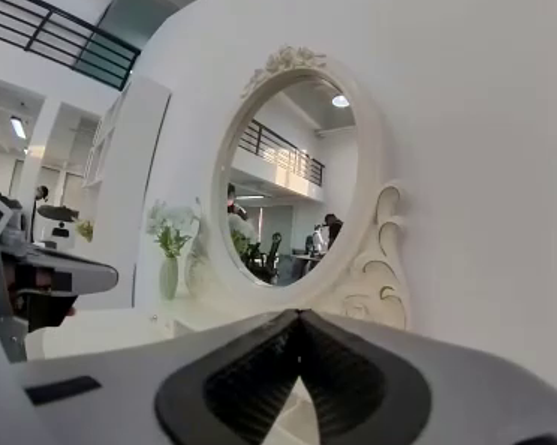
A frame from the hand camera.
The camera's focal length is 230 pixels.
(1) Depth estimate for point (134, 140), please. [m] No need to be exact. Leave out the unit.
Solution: 1.10
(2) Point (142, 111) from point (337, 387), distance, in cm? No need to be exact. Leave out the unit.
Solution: 148
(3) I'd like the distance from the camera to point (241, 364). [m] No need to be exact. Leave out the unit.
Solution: 0.07
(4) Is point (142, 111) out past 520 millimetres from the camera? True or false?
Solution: true
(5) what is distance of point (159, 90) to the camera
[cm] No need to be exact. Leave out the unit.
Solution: 118
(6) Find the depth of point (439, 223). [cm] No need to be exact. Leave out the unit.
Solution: 35
